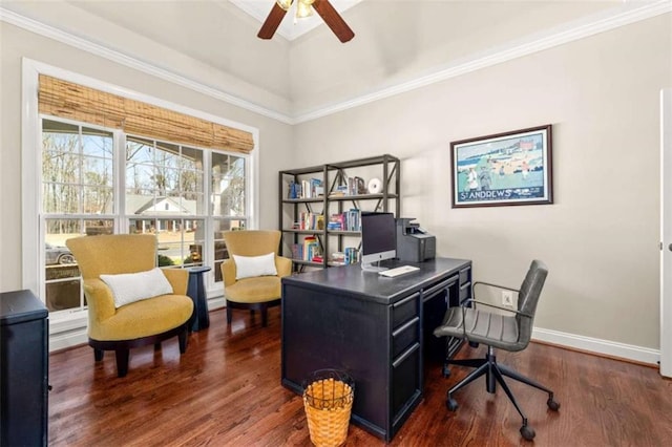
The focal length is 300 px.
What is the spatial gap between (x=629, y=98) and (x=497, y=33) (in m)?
1.22

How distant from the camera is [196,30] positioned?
121 inches

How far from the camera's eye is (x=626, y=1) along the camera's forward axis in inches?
89.1

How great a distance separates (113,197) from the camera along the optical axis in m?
2.87

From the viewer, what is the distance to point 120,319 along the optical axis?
81.0 inches

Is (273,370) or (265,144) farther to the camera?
(265,144)

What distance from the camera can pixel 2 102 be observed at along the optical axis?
2.23m

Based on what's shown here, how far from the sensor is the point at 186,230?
3.46 meters

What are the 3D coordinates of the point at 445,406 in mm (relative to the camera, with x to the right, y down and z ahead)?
(653, 1090, 1755)

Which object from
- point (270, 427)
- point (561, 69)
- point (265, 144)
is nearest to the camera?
point (270, 427)

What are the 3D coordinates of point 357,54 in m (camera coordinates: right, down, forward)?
(0.25, -2.00, 3.47)

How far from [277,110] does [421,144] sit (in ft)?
7.09

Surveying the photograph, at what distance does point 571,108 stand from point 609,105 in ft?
0.79

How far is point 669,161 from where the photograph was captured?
6.66 ft

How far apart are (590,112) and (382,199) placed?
1.99m

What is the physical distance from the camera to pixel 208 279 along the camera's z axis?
144 inches

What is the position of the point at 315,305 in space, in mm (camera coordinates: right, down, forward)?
(-122, 490, 1754)

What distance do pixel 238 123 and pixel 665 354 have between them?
455 centimetres

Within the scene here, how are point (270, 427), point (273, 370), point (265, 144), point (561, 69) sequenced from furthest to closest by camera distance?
point (265, 144)
point (561, 69)
point (273, 370)
point (270, 427)

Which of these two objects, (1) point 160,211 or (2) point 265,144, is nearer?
(1) point 160,211

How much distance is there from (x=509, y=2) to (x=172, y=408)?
4.03 metres

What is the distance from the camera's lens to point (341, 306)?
1628 millimetres

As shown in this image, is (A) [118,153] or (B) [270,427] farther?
(A) [118,153]
